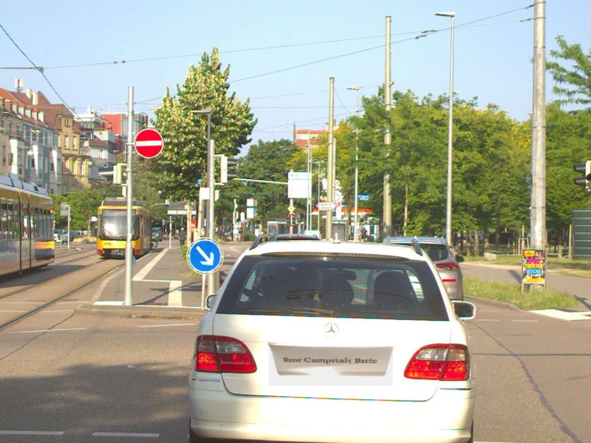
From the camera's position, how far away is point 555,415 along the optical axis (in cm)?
1454

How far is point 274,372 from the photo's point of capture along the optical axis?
9.09m

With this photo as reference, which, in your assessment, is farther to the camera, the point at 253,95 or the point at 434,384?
the point at 253,95

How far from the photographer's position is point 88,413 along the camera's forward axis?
13.4 m

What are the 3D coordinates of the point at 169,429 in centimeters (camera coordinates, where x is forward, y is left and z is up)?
(1240, 96, -159)

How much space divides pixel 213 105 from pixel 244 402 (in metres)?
38.0

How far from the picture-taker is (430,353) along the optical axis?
9.05 meters

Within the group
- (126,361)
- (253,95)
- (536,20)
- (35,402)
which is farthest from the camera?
(253,95)

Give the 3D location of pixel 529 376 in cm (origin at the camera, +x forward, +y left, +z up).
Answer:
(1849, -267, -176)

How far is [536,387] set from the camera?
1705 cm

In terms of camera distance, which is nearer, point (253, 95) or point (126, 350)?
point (126, 350)

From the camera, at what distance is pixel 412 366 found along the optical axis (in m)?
9.06

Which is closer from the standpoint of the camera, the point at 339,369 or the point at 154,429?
the point at 339,369

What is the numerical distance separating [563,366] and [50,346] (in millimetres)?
6607

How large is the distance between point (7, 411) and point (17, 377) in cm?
294

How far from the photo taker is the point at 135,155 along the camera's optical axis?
3346 centimetres

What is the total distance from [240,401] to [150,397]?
582 cm

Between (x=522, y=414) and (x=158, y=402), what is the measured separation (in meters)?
3.25

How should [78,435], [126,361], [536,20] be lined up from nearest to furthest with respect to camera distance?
[78,435] → [126,361] → [536,20]

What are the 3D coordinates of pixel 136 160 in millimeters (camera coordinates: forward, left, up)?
(33451, 3284, 1247)

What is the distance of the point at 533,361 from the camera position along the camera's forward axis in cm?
2110

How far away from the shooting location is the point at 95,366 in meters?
18.0

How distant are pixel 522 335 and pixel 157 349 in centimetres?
796
